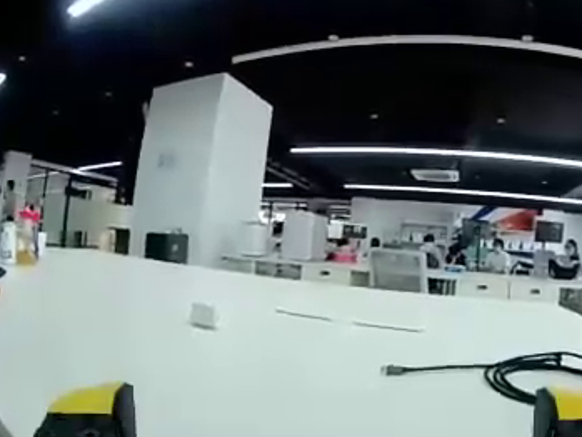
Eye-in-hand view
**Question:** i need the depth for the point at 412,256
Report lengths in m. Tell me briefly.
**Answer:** Roughly 2.17 m.

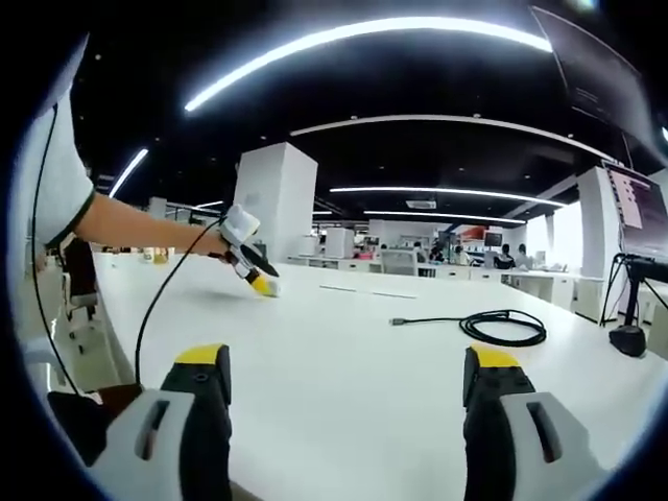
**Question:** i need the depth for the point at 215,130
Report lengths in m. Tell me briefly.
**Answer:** Roughly 2.75 m.

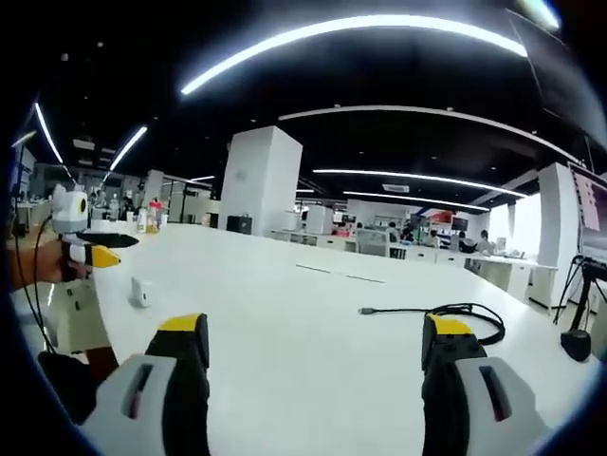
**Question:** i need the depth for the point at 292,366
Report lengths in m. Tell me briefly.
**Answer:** Roughly 0.17 m.

